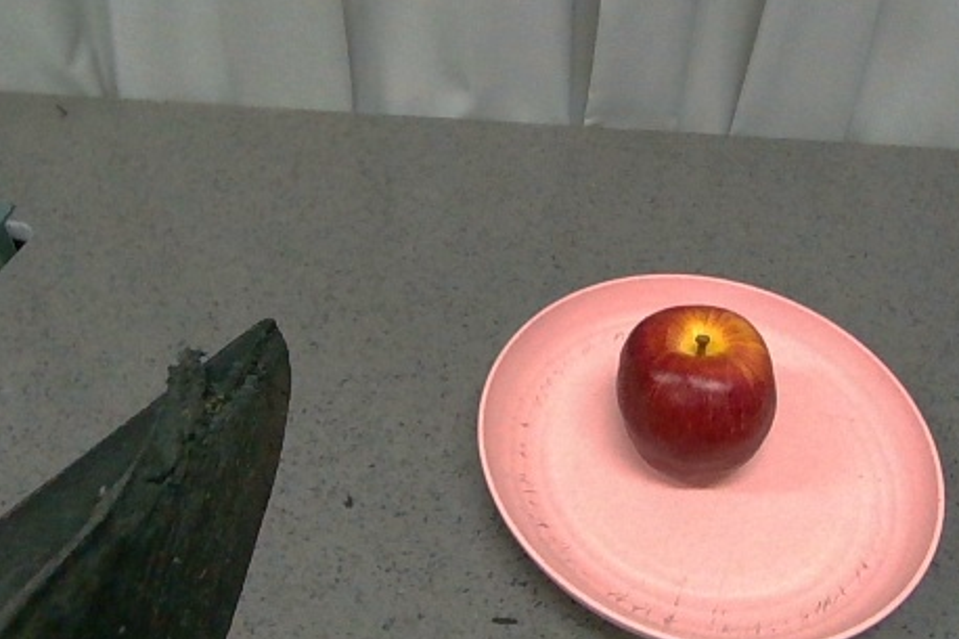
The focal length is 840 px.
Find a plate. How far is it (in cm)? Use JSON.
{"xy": [777, 560], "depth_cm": 38.3}
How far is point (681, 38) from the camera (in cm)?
67.7
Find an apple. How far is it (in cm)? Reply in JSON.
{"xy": [694, 361], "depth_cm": 38.6}
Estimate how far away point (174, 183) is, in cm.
61.9
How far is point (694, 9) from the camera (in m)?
0.669
